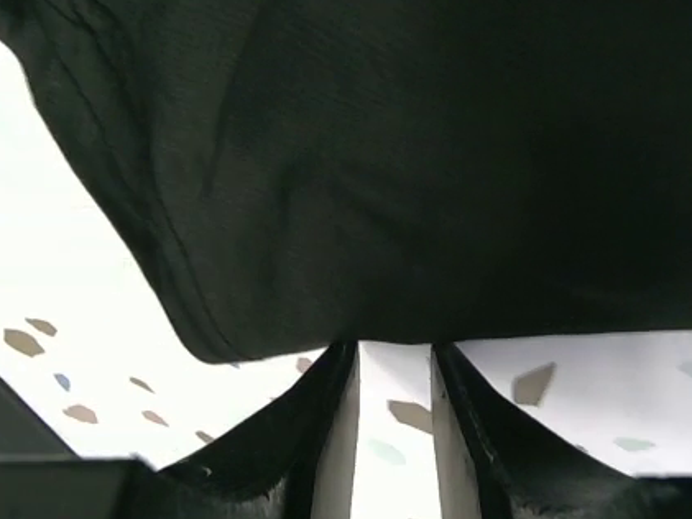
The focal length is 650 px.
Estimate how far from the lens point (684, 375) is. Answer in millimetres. 124 millimetres
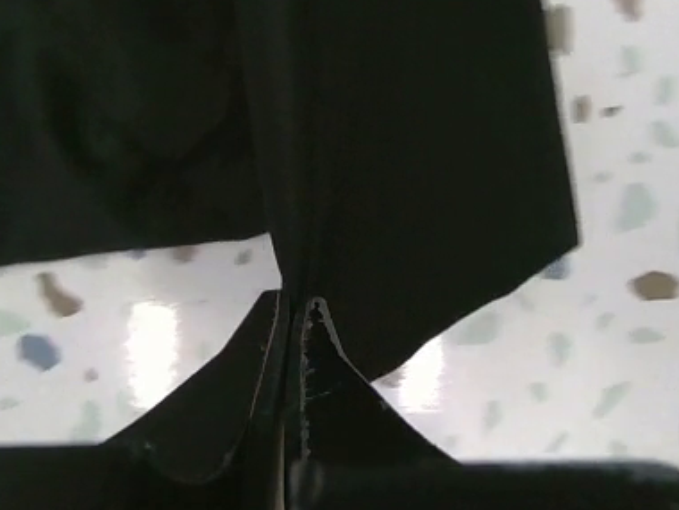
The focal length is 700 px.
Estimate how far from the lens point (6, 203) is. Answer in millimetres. 243 millimetres
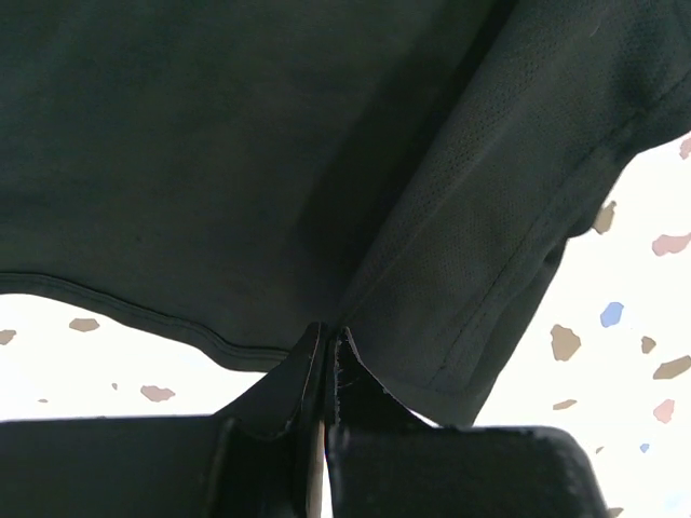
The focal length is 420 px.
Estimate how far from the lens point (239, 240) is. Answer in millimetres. 172 millimetres
